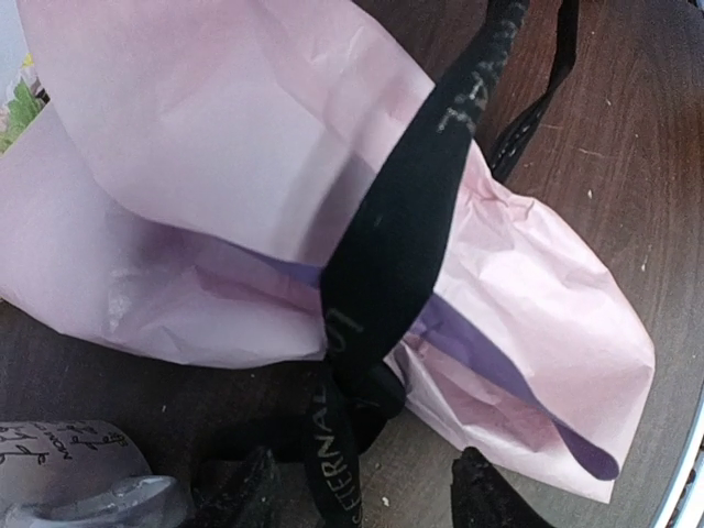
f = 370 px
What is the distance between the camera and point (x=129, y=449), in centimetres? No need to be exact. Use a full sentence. Looking through the camera, point (x=129, y=449) is about 16 centimetres away.
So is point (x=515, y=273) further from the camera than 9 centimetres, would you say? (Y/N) Y
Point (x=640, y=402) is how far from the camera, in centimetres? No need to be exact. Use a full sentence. Along the camera's viewing axis, point (x=640, y=402) is 12 centimetres out.
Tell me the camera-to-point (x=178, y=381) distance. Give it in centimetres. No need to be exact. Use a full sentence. Point (x=178, y=381) is at a depth of 18 centimetres.
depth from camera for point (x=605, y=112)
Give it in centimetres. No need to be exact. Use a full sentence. Seen from the camera, point (x=605, y=112) lies at a depth of 20 centimetres.
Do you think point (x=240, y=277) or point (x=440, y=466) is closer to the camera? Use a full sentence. Point (x=240, y=277) and point (x=440, y=466) differ in depth, and the closer of them is point (x=240, y=277).
